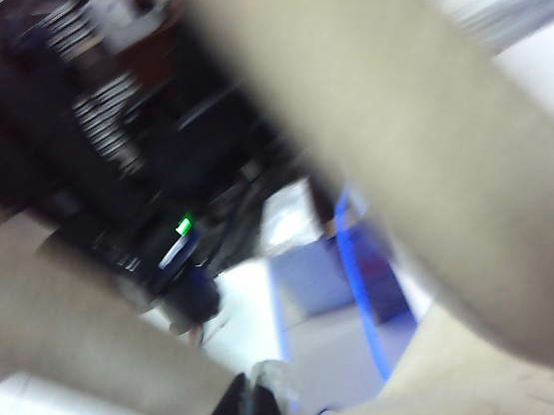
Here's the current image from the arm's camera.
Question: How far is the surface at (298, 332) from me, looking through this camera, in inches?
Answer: Its depth is about 55.3 in.

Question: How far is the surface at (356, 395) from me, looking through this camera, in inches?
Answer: Its depth is about 46.1 in.

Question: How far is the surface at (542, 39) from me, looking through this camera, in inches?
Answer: Its depth is about 18.7 in.

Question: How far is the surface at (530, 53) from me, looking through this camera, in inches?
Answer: Its depth is about 18.7 in.

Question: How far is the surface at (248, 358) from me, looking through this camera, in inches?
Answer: Its depth is about 16.9 in.

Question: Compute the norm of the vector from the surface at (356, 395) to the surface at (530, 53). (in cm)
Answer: About 95.4 cm, straight-line.

